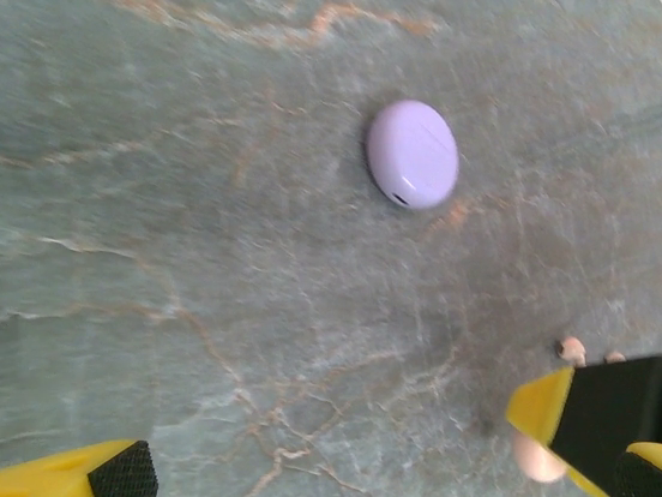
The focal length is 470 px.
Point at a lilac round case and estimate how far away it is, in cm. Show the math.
Pixel: (411, 143)
Opposite edges: (412, 101), (412, 208)
Apparent size = 208 - 101 = 107 px
True size ~ 4.7 cm
Depth = focal length * true size / apparent size = 470 * 4.7 / 107 = 20.6 cm
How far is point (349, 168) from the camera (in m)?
0.207
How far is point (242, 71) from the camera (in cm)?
17.7
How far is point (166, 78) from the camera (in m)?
0.158
